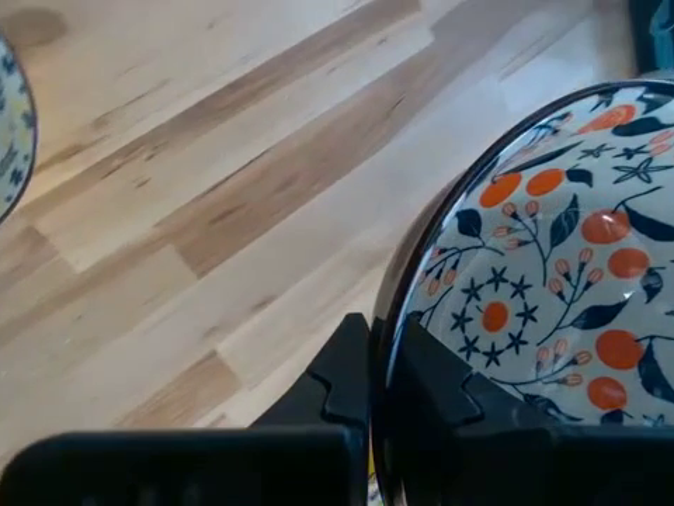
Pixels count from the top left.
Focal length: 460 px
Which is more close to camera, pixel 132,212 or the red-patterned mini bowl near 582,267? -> red-patterned mini bowl near 582,267
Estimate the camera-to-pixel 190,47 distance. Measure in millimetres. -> 251
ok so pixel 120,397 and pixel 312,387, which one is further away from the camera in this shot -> pixel 120,397
